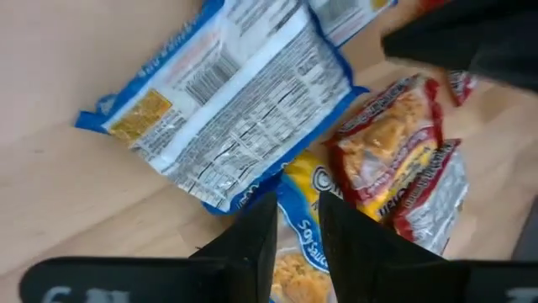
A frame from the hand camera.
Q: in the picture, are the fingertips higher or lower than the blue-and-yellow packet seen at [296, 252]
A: higher
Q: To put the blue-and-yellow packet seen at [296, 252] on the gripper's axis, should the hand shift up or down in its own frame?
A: down
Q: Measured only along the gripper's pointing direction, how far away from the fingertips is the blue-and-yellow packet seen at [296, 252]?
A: roughly 7 centimetres
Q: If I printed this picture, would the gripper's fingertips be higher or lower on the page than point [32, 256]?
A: higher
